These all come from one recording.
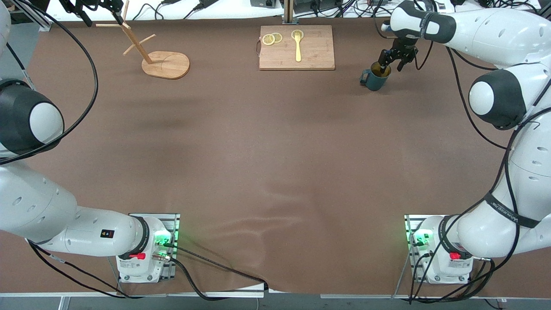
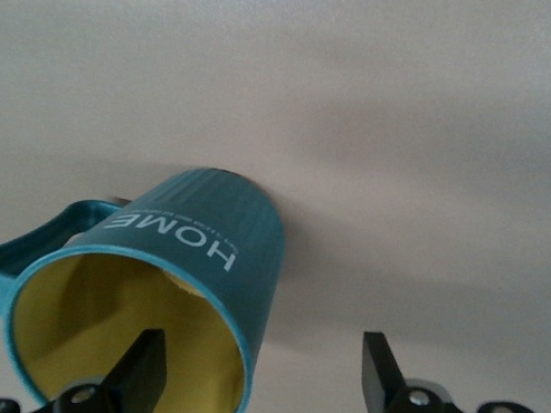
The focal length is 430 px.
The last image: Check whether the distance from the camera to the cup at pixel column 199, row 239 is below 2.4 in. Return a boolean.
False
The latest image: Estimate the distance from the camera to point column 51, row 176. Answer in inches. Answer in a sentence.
It's 9.1 in away.
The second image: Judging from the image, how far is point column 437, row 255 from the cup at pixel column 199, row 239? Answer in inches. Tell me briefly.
Estimated: 4.9 in.
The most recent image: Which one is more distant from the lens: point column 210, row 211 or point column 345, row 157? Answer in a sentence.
Point column 345, row 157 is further away.
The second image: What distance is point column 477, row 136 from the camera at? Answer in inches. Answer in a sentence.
The depth is 7.4 in.
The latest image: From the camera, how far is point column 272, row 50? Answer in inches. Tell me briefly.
Maybe 7.4 in.
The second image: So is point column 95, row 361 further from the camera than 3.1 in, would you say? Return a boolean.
True
